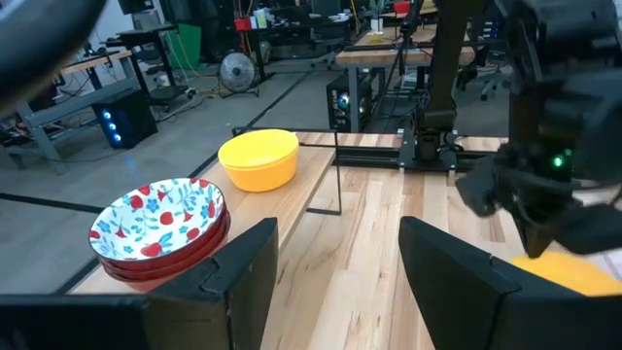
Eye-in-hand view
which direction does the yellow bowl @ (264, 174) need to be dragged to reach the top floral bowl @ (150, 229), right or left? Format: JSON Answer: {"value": "left"}
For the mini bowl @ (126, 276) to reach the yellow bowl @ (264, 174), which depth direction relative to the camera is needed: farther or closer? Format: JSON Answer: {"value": "farther"}
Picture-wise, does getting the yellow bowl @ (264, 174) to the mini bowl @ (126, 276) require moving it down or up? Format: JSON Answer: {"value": "down"}
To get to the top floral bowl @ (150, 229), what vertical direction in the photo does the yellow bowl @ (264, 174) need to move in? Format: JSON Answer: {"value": "down"}
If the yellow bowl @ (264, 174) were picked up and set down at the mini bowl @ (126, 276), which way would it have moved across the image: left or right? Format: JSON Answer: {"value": "left"}
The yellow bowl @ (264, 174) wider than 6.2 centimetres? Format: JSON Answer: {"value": true}
